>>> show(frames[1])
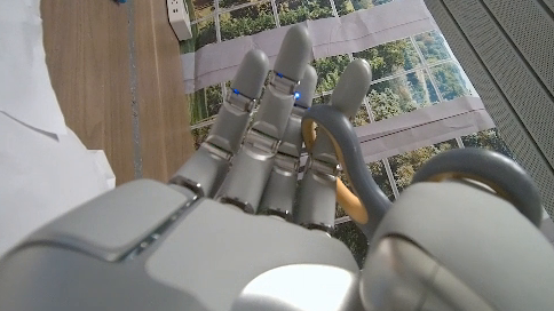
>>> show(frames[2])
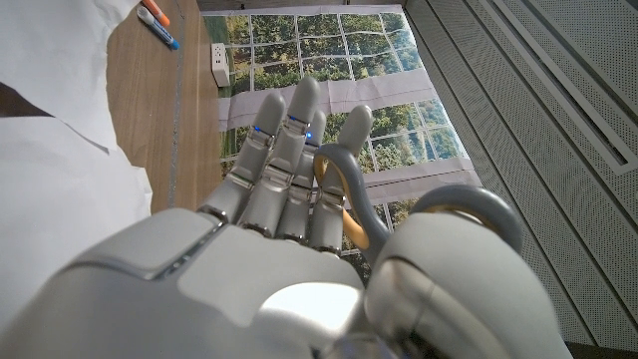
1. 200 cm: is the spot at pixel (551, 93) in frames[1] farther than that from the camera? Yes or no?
No.
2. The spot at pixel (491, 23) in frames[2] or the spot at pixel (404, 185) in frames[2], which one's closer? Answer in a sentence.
The spot at pixel (404, 185) in frames[2] is nearer the lens.
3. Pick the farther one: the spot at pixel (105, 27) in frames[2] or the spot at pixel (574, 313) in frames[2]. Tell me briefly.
The spot at pixel (574, 313) in frames[2], I'd say.
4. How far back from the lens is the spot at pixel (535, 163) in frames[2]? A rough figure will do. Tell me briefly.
121 cm, roughly.
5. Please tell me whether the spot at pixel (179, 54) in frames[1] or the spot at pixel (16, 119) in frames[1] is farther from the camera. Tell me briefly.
The spot at pixel (179, 54) in frames[1], by depth.
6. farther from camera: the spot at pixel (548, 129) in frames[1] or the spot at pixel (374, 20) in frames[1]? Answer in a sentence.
The farther one is the spot at pixel (548, 129) in frames[1].
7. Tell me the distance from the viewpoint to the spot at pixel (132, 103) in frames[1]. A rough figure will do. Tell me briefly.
Roughly 48 cm from the viewpoint.
